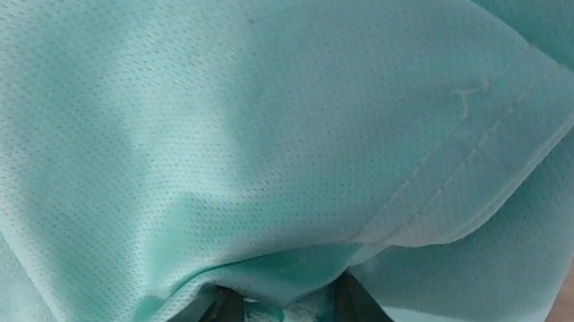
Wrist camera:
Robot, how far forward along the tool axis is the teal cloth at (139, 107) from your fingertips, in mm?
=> 16 mm
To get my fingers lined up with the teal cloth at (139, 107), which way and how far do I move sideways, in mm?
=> Left 34 mm
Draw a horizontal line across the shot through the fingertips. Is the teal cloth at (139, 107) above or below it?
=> Above
